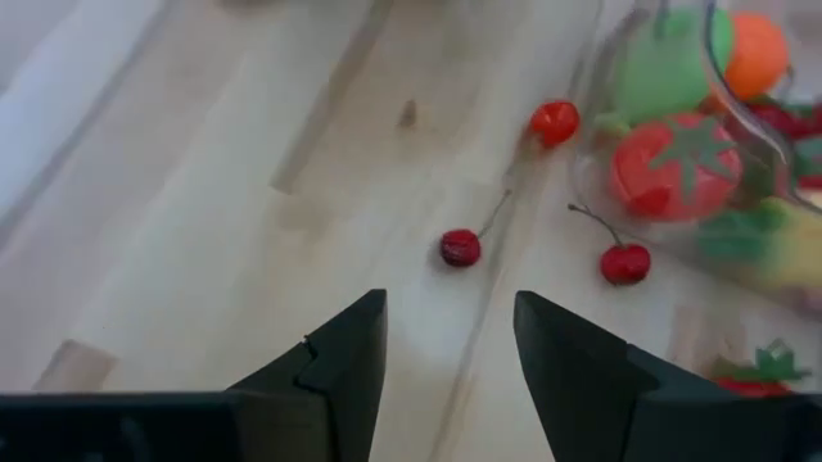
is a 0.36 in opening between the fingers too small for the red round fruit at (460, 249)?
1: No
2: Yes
2
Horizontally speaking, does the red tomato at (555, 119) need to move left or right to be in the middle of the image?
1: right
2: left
2
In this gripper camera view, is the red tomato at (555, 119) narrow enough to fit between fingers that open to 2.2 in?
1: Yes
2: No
1
